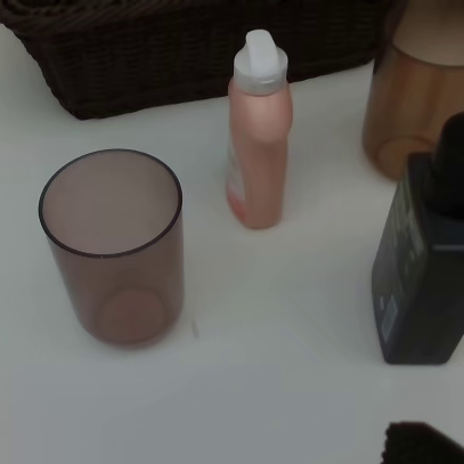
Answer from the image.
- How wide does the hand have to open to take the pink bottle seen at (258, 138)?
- 0.033 m
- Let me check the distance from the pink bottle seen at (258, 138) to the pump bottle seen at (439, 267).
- 0.124 m
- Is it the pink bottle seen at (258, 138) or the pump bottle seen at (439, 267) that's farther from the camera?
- the pink bottle
